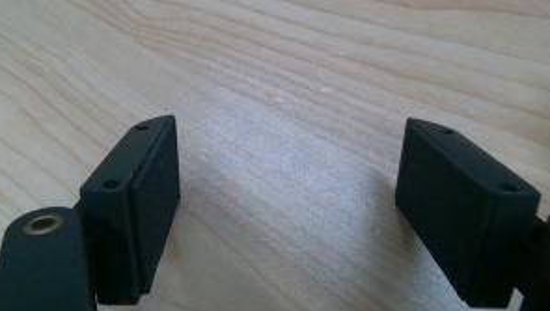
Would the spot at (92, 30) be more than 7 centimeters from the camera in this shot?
Yep.
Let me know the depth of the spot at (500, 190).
About 6.7 centimeters.
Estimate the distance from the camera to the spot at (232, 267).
About 9.9 centimeters.
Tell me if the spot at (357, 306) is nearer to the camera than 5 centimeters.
Nope.
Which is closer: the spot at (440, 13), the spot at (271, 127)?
The spot at (271, 127).
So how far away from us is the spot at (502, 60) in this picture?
About 13.3 centimeters.
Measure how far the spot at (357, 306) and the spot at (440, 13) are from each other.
About 10.2 centimeters.
